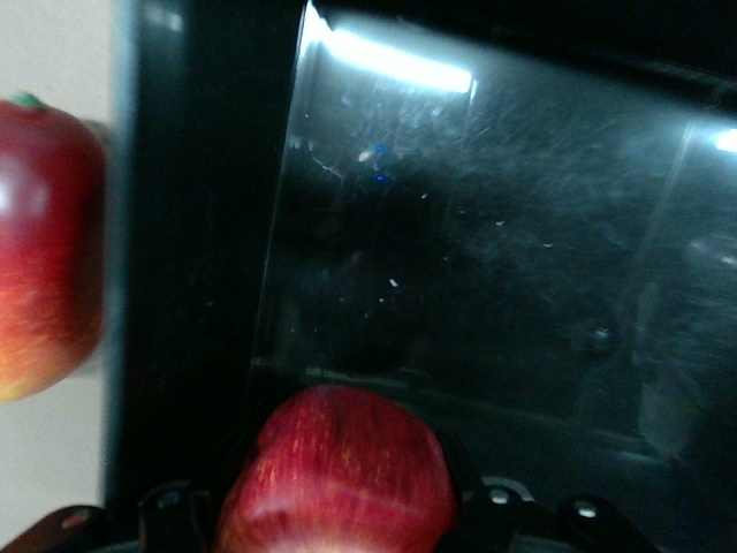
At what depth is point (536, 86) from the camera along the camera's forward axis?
167 millimetres

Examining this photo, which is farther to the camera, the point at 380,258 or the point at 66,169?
the point at 380,258

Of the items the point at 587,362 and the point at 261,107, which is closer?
the point at 261,107

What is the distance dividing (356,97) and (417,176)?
38 mm

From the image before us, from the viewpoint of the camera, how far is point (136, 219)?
3.62 inches

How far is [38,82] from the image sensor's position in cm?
17.0

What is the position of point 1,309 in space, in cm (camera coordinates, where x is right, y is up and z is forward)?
(-12.1, -0.9, 14.5)

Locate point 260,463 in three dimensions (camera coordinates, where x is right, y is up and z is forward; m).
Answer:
(-0.029, -0.047, 0.115)

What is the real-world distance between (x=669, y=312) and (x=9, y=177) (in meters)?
0.251

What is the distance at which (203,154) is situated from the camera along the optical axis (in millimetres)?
107

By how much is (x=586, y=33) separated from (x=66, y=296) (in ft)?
0.666

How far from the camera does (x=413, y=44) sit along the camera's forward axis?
163 millimetres

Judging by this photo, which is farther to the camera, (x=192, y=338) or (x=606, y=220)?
(x=606, y=220)

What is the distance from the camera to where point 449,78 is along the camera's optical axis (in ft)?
0.545

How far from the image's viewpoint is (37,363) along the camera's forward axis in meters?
0.163

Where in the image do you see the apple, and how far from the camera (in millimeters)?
(340,472), 108 millimeters

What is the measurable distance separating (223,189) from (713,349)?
0.213m

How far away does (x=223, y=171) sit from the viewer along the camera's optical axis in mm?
120
